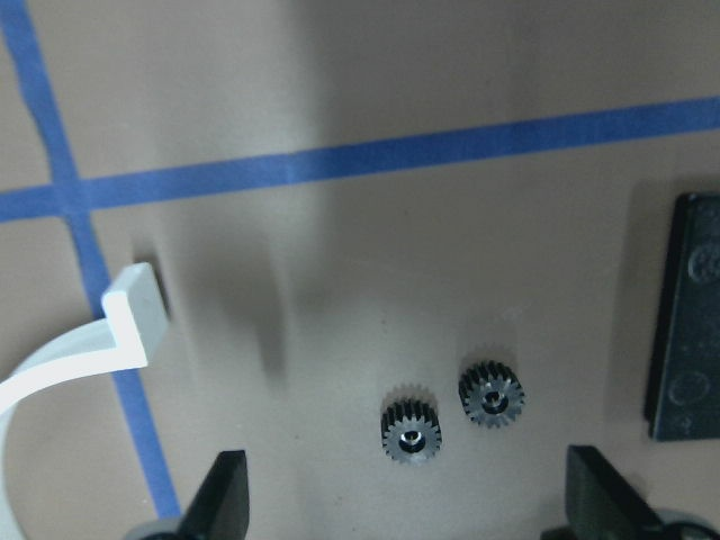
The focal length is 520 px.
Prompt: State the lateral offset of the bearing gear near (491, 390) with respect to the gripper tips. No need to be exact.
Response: Right by 32 mm

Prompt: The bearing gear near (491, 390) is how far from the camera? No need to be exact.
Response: About 180 mm

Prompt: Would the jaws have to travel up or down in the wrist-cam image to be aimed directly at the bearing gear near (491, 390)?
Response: Up

